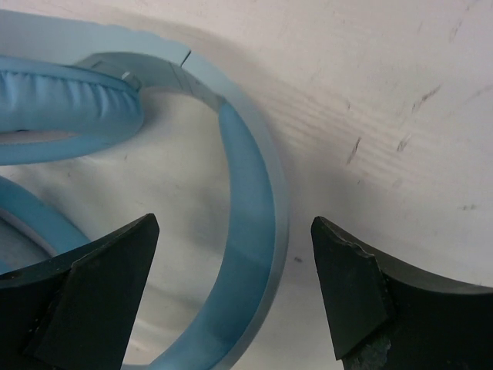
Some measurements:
Prompt: Seen from the camera, does reaching the padded headband seen at [142, 59] from its right put the hand between the ear cup seen at [62, 112] and the padded headband seen at [142, 59]?
Response: No.

Prompt: If the padded headband seen at [142, 59] is tapped gently on its right side as the camera sees it, so it shifts a bit, are the ear cup seen at [62, 112] and the padded headband seen at [142, 59] closer together or further apart afterwards?
Response: Closer together.

Prompt: A person stands in front of the camera, facing it. Which of their hands, left or right, is nearer to the headphones seen at [74, 76]?
Response: Right.

